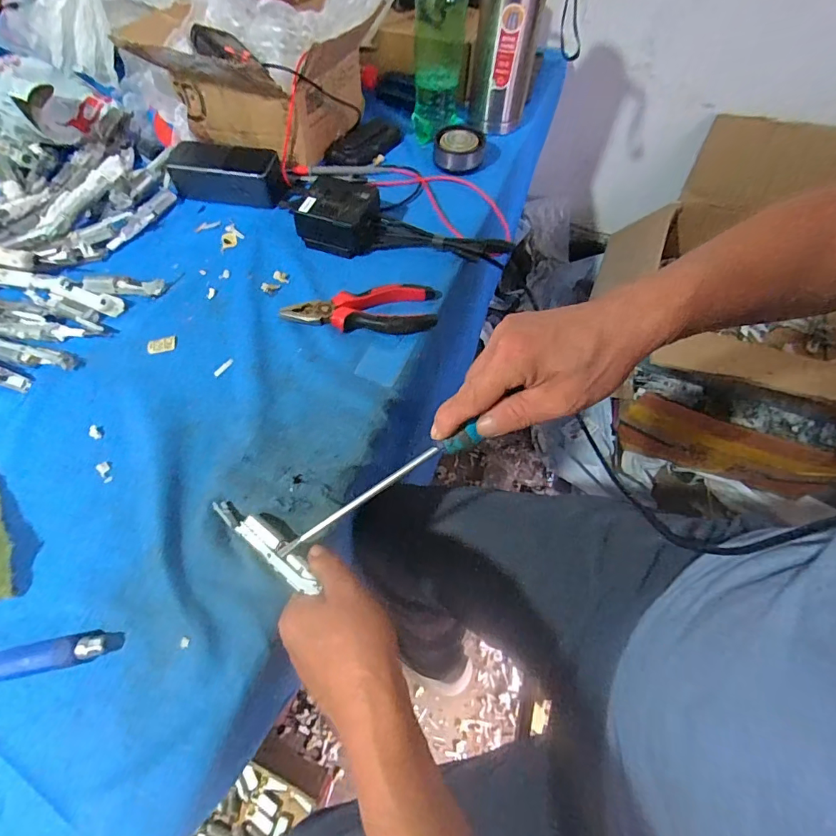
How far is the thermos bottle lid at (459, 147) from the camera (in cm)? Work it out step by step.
Edge pixels: (433, 150), (484, 150)
True span ≈ 7.0 cm
Apparent span = 484 - 433 = 51 px
Focal length ≈ 470 px
Depth = focal length · true span / apparent span = 470 · 7.0 / 51 = 64.5 cm
